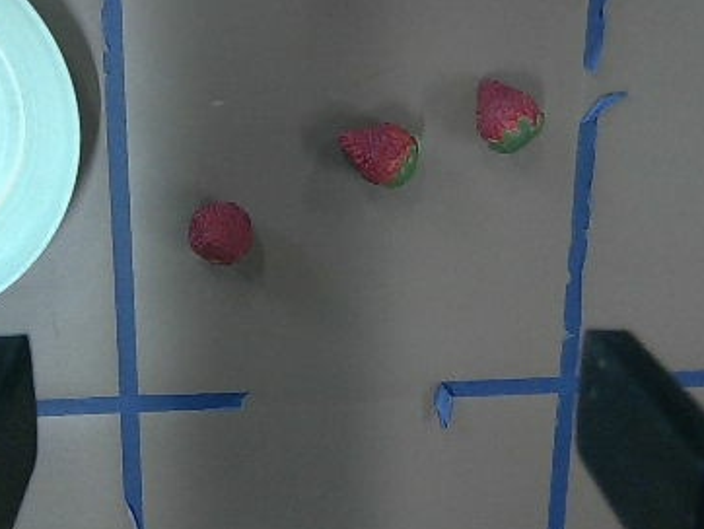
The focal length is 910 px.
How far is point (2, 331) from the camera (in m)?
0.474
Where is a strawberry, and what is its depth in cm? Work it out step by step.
Location: (382, 152)
Endpoints: (360, 129), (410, 178)
Size in pixels = √((410 - 360)² + (178 - 129)²) = 70 px
True size ≈ 3.3 cm
Distance from the camera = focal length × true size / size in pixels = 910 × 3.3 / 70 = 42.9 cm
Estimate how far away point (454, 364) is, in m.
0.492
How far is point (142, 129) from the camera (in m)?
0.452
